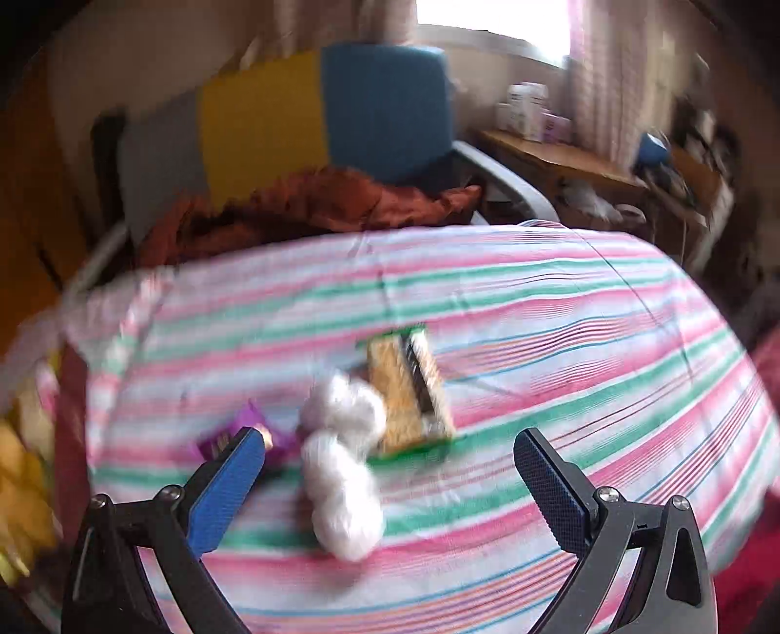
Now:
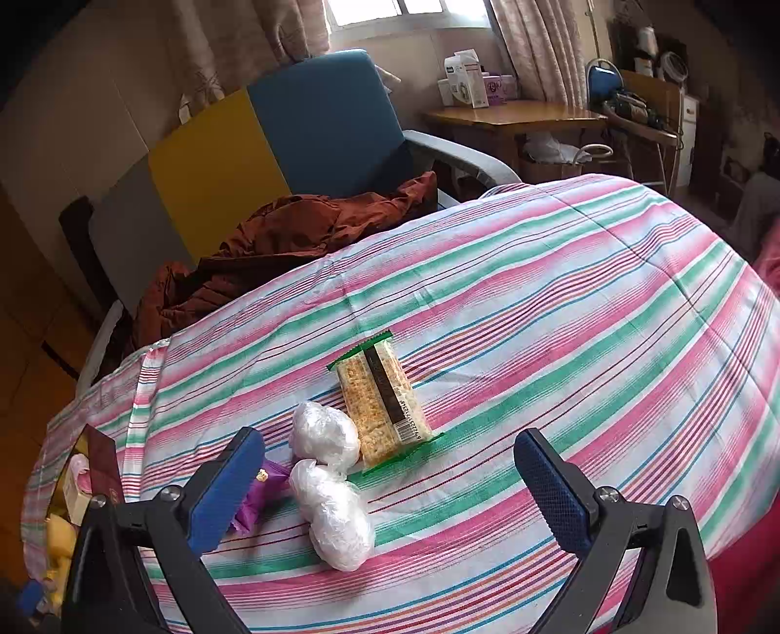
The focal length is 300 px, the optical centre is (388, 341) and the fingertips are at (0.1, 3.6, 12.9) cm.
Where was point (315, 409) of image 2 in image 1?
[343, 382]
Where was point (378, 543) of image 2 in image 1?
[385, 535]
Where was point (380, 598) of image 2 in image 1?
[377, 592]
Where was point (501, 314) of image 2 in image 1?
[531, 337]
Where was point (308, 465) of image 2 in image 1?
[327, 441]
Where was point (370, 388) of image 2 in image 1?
[401, 375]
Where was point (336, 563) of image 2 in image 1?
[341, 550]
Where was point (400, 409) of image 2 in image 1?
[430, 403]
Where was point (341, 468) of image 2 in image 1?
[364, 450]
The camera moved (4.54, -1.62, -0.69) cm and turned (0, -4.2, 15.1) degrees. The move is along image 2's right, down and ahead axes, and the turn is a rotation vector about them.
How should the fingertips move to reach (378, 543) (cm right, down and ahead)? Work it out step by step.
Match in image 1: (385, 535)
Lens distortion: too large to triangulate
Estimated depth ≈ 16.4 cm
Right of the camera ≈ -0.7 cm
Down from the camera ≈ 13.2 cm
From the fingertips = (right, down, depth) − fingertips = (-0.7, 13.2, 16.4) − (0.1, 3.6, 12.9) = (-0.8, 9.6, 3.5) cm
Between the fingers? no
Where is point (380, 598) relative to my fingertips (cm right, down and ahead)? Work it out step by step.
Match in image 1: (377, 592)
Lens distortion: too large to triangulate
Estimated depth ≈ 13.7 cm
Right of the camera ≈ -0.5 cm
Down from the camera ≈ 16.2 cm
From the fingertips = (right, down, depth) − fingertips = (-0.5, 16.2, 13.7) − (0.1, 3.6, 12.9) = (-0.6, 12.6, 0.8) cm
Between the fingers? no
